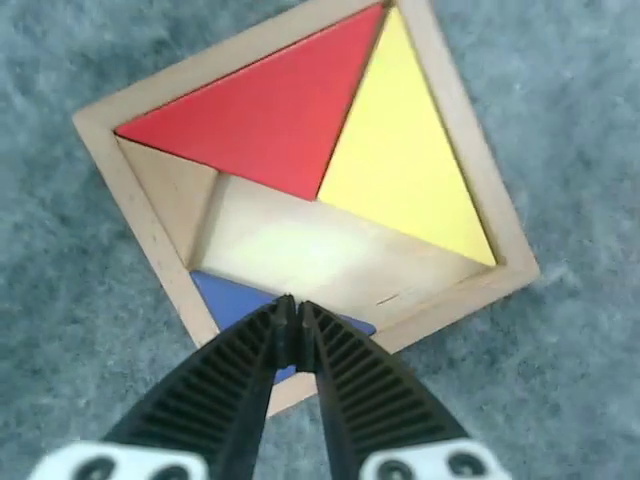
Question: What depth would a depth sensor at the camera report for the spot at pixel 567,420 (inches)?
Answer: 7.2

Question: What depth does the camera see the spot at pixel 542,309 at (inches)?
Answer: 7.0

Question: What's the depth of the spot at pixel 340,237 in this frame (inches)?
Answer: 6.6

Question: The spot at pixel 242,391 is how far from the camera (inches)?
Answer: 3.7

Question: From this vantage point, how far off is the spot at pixel 115,137 (inches)?
Answer: 6.1

Question: From this vantage point, how far off is the spot at pixel 426,293 (inches)?
Answer: 6.7

Question: What's the z-distance of the spot at pixel 174,404 from the camera (inches)?
Answer: 3.4

